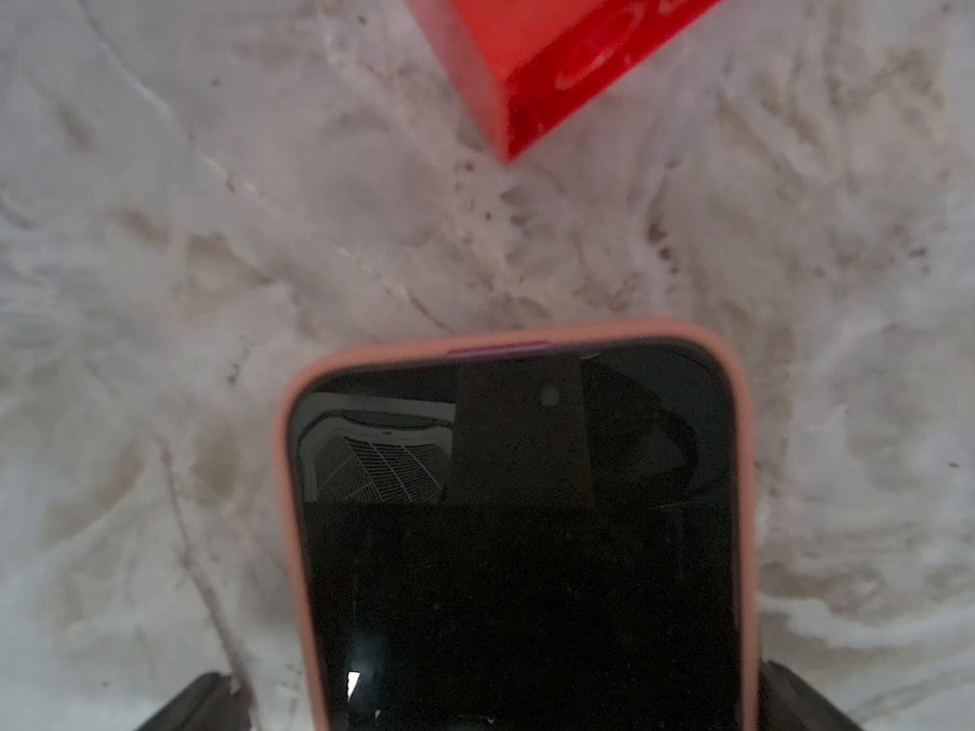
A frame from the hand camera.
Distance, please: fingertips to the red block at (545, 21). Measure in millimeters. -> 96 mm
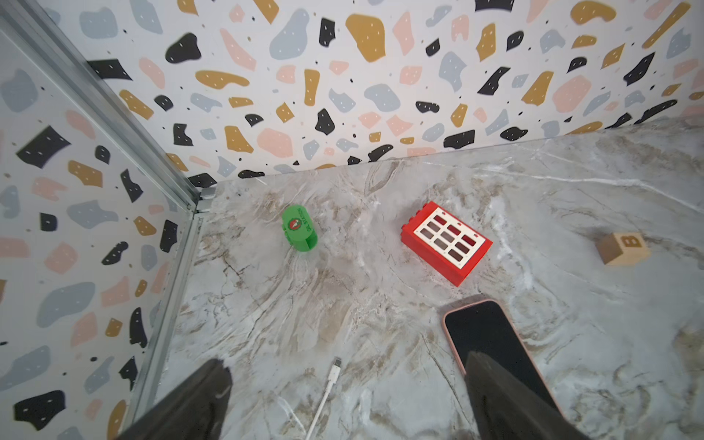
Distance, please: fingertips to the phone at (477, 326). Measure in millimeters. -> 249 mm
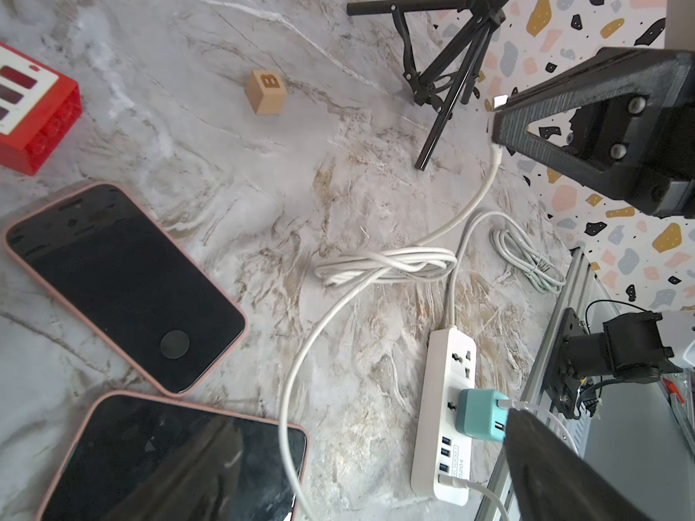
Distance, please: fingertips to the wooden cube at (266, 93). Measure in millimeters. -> 326 mm
